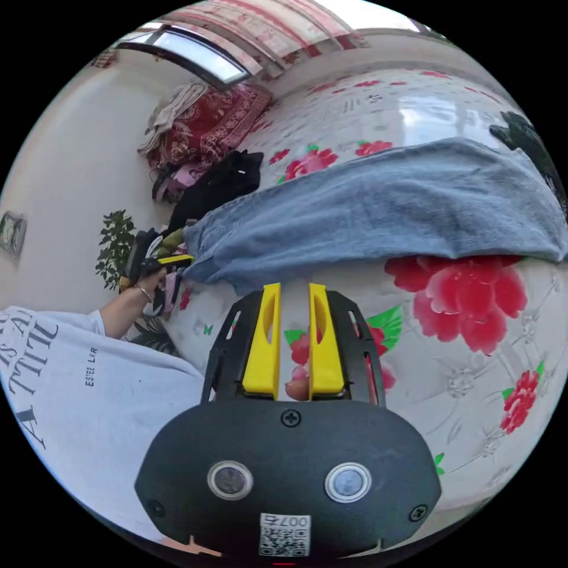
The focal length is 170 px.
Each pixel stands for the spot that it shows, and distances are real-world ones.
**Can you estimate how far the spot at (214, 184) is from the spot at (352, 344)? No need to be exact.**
roughly 72 cm

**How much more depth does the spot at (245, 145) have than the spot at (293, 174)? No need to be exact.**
roughly 41 cm

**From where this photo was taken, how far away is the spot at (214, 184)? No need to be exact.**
roughly 55 cm

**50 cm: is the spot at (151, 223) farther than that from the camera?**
yes

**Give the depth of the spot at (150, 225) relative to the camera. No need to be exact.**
roughly 107 cm

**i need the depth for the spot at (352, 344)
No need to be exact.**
roughly 7 cm

